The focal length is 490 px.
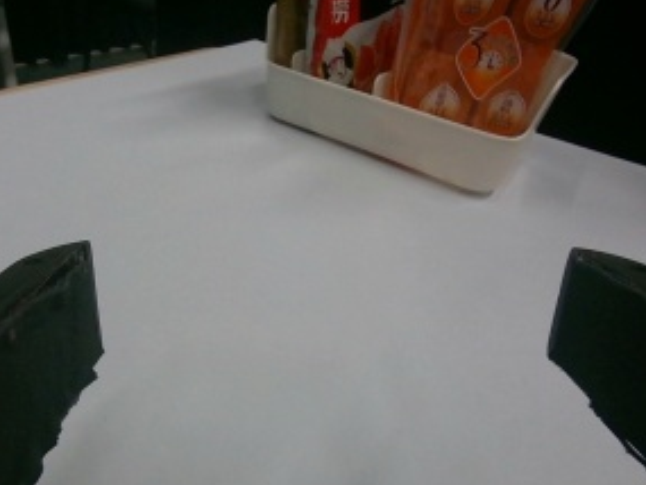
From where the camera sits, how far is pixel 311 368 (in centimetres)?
22.2

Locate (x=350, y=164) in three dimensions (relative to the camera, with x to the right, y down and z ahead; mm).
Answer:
(21, -63, 402)

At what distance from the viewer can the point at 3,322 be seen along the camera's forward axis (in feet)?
0.203

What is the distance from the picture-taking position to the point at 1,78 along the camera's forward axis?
1.578m

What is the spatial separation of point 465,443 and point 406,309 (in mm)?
79

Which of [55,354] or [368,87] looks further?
[368,87]

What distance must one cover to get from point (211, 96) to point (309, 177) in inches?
6.73

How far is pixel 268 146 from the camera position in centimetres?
40.4

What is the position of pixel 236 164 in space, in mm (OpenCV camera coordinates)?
(-65, -59, 367)

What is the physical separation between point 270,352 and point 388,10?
306mm

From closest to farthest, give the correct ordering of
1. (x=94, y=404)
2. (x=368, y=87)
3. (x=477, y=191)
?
1. (x=94, y=404)
2. (x=477, y=191)
3. (x=368, y=87)

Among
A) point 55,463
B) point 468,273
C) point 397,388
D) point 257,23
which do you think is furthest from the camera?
point 257,23

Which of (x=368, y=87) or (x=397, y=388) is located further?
(x=368, y=87)

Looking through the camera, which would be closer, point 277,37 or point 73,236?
point 73,236

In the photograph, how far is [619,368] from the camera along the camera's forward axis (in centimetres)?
8.3

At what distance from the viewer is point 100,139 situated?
0.362m

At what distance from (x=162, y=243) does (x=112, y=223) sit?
0.035 metres

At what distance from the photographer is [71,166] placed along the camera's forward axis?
0.322m

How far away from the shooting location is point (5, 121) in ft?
1.174

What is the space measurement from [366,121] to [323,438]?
272 millimetres

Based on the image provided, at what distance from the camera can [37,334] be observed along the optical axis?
0.069 meters

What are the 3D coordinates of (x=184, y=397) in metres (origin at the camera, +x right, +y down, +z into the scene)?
(-0.057, 0.063, 0.196)

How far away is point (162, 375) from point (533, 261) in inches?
9.73
